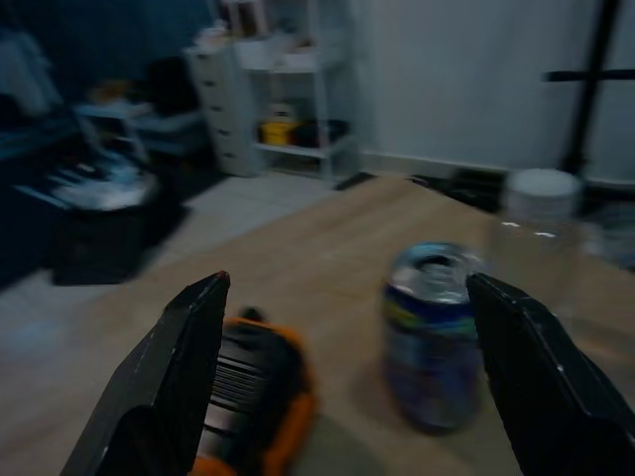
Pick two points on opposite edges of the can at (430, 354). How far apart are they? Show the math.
Real size: about 10.9 cm
Endpoints: (428, 430), (434, 243)
Apparent size = sqrt((434 - 428)^2 + (430 - 243)^2) = 187 px
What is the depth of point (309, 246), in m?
0.415
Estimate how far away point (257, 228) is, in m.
0.459
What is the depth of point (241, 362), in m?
0.194
